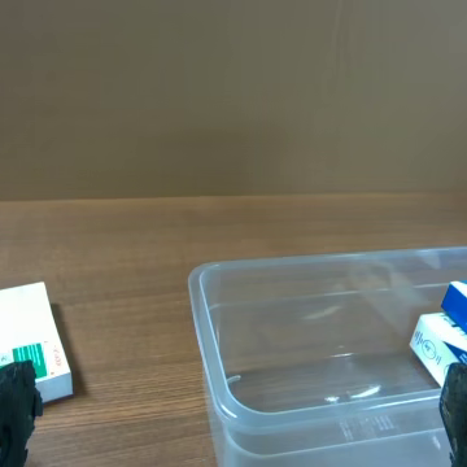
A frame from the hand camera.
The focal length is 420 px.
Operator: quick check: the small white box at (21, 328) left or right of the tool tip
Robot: Left
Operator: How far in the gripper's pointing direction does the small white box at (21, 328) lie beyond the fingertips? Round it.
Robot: 7 in
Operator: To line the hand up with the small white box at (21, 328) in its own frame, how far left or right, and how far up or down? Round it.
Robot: 7 in left and 5 in down
